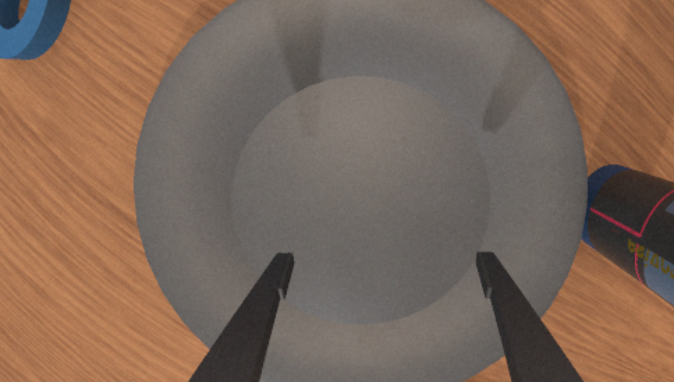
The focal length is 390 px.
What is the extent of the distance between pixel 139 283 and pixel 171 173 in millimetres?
76

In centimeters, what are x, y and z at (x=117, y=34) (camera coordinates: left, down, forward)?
(11.2, -7.4, 16.3)

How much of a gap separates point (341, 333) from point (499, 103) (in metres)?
0.132

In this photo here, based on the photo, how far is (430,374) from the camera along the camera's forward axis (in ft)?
0.595

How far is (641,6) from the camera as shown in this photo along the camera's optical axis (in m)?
0.142

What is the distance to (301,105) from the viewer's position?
6.41 inches

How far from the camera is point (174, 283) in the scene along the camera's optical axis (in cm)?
17.5

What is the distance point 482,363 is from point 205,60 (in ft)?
0.629

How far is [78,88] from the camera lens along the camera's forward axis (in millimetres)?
171

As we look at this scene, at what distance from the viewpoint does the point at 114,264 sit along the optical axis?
0.194 m

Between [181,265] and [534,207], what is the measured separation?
0.543 ft

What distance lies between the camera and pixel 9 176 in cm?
18.7

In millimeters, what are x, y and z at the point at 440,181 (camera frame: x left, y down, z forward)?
(-46, -4, 168)

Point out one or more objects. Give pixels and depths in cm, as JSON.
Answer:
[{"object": "plate", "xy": [361, 177], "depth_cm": 16.9}]

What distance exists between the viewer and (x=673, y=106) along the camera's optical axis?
154 mm
